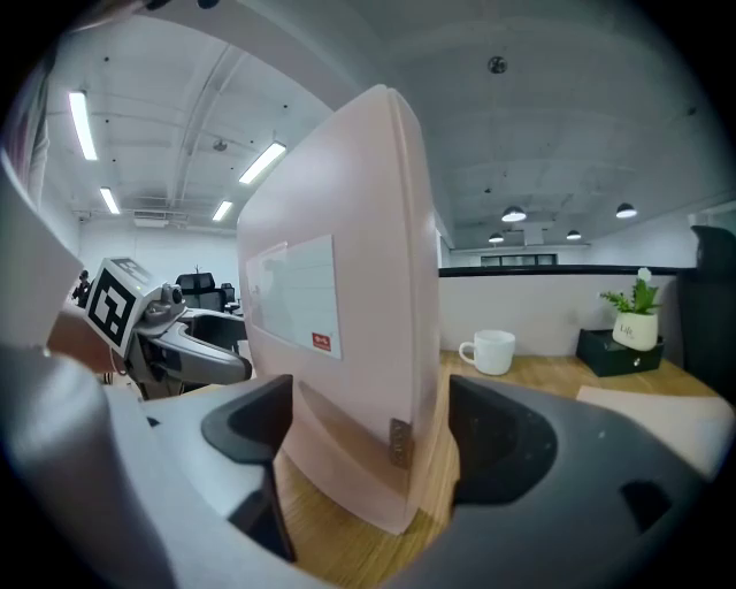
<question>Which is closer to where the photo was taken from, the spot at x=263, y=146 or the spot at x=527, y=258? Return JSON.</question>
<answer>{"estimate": "spot at x=263, y=146"}</answer>
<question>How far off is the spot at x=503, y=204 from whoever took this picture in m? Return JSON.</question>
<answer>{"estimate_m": 3.94}</answer>
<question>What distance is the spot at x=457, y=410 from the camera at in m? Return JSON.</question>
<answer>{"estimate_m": 0.07}</answer>
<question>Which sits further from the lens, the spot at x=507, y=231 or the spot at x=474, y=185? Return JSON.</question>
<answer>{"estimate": "spot at x=507, y=231"}</answer>
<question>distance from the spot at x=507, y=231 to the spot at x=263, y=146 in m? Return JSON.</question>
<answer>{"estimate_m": 6.98}</answer>
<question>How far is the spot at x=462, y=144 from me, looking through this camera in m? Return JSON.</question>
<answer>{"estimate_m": 2.42}</answer>
